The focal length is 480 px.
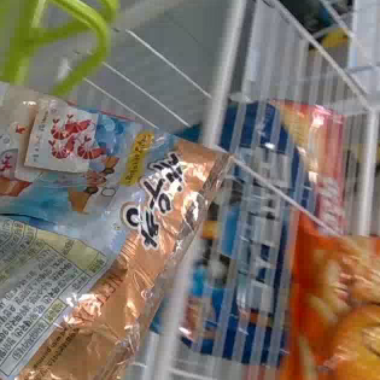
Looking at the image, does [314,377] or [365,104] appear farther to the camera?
[365,104]

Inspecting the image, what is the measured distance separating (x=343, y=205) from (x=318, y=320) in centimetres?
17.5

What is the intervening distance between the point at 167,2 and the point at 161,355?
350mm

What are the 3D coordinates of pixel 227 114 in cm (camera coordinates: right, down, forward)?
(3.8, -8.1, 52.5)

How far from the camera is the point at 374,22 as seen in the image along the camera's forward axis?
1.87 m

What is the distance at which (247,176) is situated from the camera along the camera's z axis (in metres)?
0.50

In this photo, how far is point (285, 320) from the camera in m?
0.47

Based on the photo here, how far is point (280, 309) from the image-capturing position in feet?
1.55

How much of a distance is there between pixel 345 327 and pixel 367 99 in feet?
0.99

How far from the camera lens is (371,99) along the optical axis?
570 mm

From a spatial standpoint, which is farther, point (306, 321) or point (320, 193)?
point (320, 193)

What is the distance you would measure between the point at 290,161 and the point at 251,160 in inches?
1.54

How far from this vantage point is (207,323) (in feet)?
1.54

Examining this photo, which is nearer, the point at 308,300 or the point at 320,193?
the point at 308,300

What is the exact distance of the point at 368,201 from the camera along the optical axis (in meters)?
0.54

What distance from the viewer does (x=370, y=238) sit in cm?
40.5

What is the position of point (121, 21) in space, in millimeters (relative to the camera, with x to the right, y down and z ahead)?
(-76, -185, 525)
